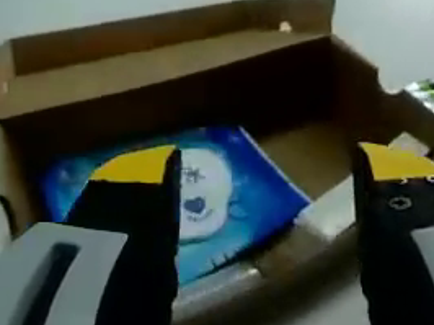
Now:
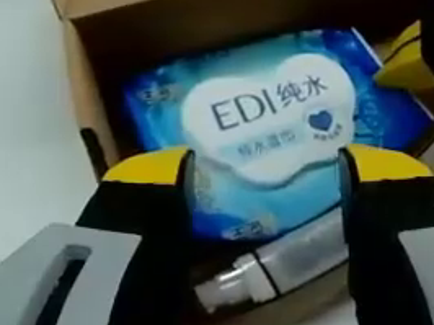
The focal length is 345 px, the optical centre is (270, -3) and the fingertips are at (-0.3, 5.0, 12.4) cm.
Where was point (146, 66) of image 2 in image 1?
[63, 155]
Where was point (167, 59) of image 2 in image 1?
[80, 151]
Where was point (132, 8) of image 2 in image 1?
[51, 111]
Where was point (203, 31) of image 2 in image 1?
[110, 128]
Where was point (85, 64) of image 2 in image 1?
[8, 156]
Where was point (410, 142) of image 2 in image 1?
[286, 223]
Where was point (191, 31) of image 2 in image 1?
[100, 128]
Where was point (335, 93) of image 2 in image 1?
[211, 182]
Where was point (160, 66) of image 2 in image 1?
[75, 156]
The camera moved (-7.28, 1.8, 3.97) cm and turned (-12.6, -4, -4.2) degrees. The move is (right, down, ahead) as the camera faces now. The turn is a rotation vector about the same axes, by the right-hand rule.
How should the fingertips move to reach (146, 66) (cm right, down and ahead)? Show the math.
In image 1: (63, 155)
Lens distortion: too large to triangulate
Depth ≈ 18.8 cm
Right of the camera ≈ -7.2 cm
Down from the camera ≈ 4.0 cm
From the fingertips = (right, down, depth) − fingertips = (-7.2, 4.0, 18.8) − (-0.3, 5.0, 12.4) = (-6.9, -1.0, 6.4) cm
Between the fingers? no
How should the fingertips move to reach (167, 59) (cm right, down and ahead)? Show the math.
In image 1: (80, 151)
Lens distortion: too large to triangulate
Depth ≈ 19.5 cm
Right of the camera ≈ -6.1 cm
Down from the camera ≈ 3.7 cm
From the fingertips = (right, down, depth) − fingertips = (-6.1, 3.7, 19.5) − (-0.3, 5.0, 12.4) = (-5.8, -1.3, 7.1) cm
Between the fingers? no
